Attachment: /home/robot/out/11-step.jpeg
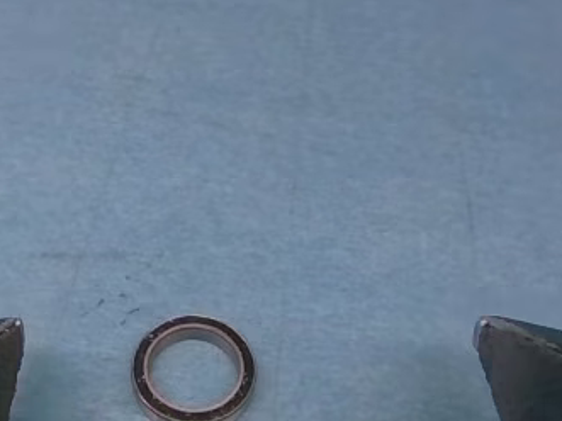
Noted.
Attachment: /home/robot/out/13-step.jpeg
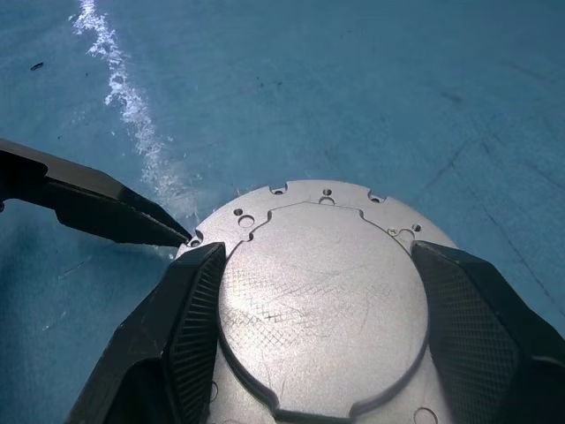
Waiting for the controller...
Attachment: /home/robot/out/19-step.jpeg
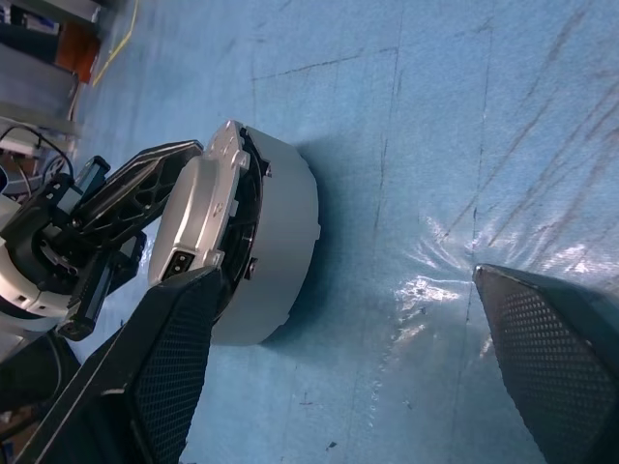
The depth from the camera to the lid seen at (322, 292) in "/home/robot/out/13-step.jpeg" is 9.4 cm.
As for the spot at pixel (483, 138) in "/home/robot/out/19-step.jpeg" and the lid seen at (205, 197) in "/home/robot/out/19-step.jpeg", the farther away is the lid seen at (205, 197) in "/home/robot/out/19-step.jpeg".
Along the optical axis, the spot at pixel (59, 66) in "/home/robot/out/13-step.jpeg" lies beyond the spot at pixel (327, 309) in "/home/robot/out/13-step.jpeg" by 14.7 cm.
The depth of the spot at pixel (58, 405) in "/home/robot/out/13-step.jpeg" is 11.8 cm.
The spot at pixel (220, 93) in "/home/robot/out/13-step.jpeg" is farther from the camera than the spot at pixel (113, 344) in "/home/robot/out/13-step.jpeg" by 15.4 cm.
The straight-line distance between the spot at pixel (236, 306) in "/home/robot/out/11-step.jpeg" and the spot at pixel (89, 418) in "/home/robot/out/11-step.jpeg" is 3.5 cm.
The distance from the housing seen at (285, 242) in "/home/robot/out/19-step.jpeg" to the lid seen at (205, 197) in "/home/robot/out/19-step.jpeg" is 3.3 cm.
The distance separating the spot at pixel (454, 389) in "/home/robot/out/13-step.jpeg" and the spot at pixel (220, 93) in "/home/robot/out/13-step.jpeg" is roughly 19.6 cm.
